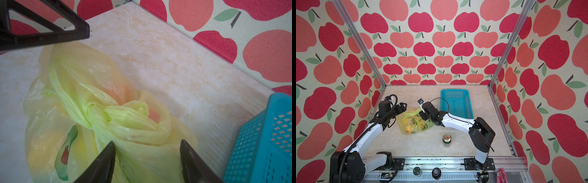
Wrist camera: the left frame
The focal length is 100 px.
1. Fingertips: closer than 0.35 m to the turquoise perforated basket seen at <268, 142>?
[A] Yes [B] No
A
